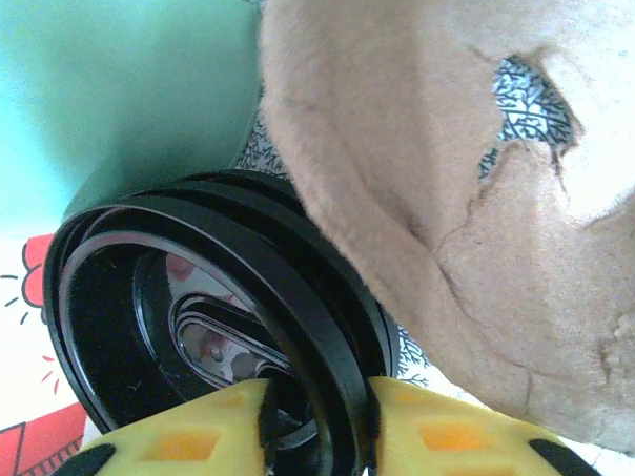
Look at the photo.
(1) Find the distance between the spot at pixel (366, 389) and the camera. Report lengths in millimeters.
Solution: 85 mm
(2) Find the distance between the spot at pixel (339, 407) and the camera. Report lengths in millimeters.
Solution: 79 mm
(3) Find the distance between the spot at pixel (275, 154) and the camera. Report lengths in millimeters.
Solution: 124 mm
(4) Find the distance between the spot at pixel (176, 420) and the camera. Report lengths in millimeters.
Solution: 70 mm
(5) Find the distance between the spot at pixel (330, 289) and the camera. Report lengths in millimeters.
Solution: 89 mm
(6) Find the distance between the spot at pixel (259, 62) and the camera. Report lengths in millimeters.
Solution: 120 mm
